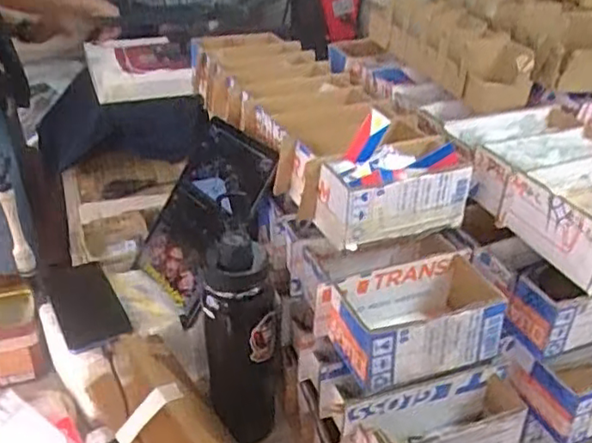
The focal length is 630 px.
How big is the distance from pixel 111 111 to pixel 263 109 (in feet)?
3.208

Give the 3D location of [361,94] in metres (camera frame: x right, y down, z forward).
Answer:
(0.096, -0.187, 0.924)

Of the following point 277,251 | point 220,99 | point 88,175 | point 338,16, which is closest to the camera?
point 277,251

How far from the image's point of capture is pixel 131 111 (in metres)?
1.641

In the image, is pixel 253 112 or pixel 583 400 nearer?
pixel 583 400

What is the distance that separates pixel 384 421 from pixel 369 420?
0.020 metres

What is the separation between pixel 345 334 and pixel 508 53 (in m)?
0.448

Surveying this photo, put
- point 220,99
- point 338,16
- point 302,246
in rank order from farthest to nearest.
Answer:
point 338,16 → point 220,99 → point 302,246

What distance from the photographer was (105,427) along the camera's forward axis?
2.466ft

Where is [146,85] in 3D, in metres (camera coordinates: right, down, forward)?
(-0.359, -0.327, 1.514)

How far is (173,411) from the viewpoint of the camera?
710 millimetres

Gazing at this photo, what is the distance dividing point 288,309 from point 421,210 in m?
0.201

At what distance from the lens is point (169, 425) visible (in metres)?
0.714

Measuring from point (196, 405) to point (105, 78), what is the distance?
978 mm

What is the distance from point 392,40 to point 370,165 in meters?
0.379

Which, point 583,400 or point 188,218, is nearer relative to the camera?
point 583,400

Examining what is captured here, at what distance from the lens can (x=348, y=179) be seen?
700 mm

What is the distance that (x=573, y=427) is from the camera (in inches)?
25.54

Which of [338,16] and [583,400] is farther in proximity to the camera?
[338,16]

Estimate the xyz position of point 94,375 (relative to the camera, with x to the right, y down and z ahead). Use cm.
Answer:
(-23.3, 17.9, 72.8)

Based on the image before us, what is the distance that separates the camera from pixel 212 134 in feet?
2.796

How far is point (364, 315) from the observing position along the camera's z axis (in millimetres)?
672

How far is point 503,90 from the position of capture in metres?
0.806
